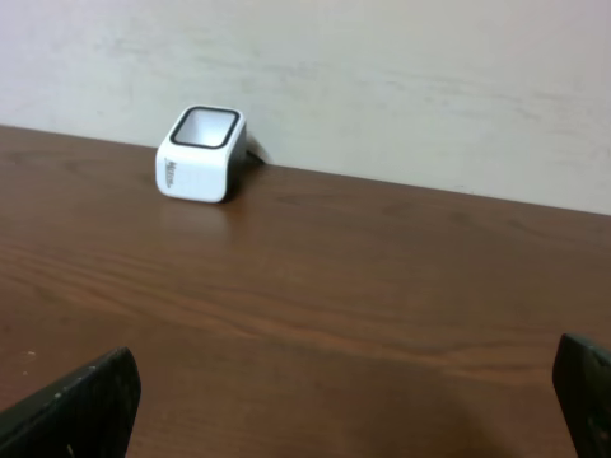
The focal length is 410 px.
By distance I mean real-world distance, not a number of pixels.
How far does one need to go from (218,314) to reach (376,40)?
38.3 cm

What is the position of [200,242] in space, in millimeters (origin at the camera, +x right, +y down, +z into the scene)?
(-107, 14, 436)

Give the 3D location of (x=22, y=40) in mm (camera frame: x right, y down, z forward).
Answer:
(-409, -274, 625)

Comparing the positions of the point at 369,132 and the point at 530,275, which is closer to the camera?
the point at 530,275

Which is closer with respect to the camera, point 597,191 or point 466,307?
point 466,307

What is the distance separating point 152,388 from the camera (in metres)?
0.283

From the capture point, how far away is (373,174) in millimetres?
594

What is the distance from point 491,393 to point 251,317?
7.55 inches

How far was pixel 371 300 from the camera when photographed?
0.367 metres

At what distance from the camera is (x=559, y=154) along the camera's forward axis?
1.709ft

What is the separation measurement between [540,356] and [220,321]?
0.257 m

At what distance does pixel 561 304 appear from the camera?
370mm

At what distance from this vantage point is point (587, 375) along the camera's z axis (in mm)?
82

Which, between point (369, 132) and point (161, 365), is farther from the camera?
point (369, 132)

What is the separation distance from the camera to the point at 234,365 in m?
0.301

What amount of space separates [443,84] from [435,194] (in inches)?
5.73

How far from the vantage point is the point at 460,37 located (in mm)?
485

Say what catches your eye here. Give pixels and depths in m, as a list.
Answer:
- pale wall (444,76): 0.509 m
